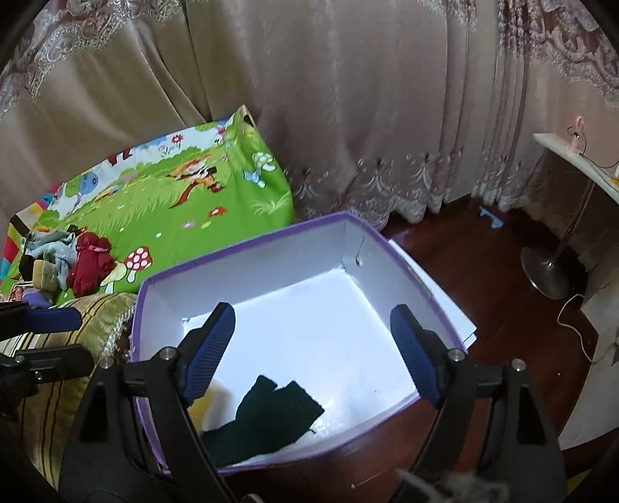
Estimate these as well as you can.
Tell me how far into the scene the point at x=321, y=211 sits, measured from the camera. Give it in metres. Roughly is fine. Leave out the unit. 0.96
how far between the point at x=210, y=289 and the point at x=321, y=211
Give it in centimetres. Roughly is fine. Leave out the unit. 70
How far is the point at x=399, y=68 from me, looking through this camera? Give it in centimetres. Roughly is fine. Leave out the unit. 59
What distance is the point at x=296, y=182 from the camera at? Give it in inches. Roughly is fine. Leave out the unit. 33
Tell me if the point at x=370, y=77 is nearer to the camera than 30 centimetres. no
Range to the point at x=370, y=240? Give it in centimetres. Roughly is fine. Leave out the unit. 31
